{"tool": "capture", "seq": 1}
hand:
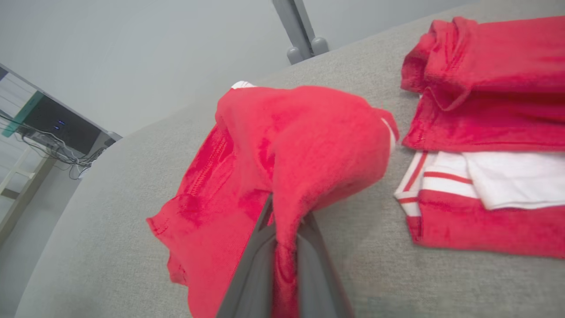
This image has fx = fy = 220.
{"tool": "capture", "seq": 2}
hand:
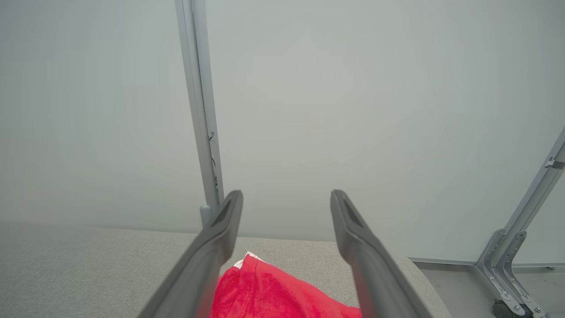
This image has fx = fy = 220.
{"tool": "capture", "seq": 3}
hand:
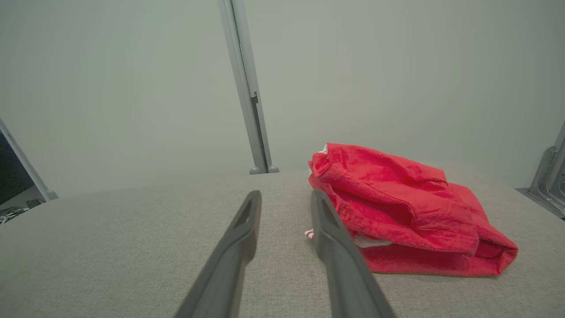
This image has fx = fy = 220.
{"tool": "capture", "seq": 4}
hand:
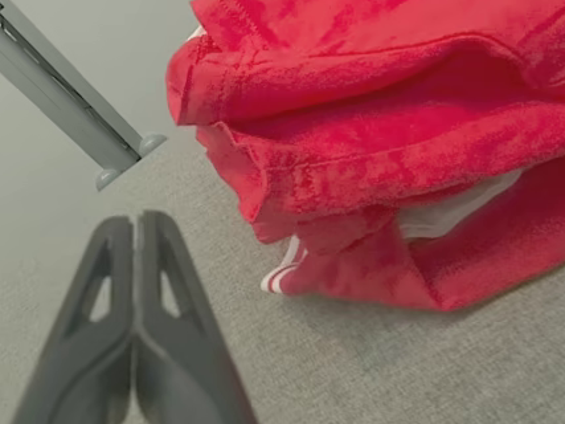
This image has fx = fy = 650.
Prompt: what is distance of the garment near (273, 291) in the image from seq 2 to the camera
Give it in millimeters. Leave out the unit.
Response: 248

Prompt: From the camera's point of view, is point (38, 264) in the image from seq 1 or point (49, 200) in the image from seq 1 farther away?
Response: point (49, 200) in the image from seq 1

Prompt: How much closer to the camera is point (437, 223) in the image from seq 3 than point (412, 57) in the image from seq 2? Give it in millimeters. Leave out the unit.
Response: 325

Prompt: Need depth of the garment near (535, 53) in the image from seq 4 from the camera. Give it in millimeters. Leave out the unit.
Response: 189

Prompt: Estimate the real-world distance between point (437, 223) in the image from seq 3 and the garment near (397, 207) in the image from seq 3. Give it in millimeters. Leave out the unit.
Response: 36

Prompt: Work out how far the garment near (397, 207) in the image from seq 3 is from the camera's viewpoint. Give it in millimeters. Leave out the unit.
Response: 207

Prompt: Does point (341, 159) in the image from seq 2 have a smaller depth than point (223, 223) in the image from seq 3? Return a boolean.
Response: False

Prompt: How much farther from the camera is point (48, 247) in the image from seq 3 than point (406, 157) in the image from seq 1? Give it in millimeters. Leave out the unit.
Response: 166

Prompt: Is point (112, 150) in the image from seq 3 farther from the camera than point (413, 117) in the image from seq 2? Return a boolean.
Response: True

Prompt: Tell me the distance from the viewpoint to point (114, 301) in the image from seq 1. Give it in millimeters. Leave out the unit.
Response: 241

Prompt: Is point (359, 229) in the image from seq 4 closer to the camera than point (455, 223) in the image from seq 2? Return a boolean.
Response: True

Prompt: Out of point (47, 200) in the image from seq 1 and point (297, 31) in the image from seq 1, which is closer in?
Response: point (297, 31) in the image from seq 1

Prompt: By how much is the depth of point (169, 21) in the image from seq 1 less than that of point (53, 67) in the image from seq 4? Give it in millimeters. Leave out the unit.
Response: 138

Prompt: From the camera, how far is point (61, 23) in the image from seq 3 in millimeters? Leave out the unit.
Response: 631

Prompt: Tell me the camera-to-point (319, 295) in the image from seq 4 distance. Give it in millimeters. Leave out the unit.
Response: 258

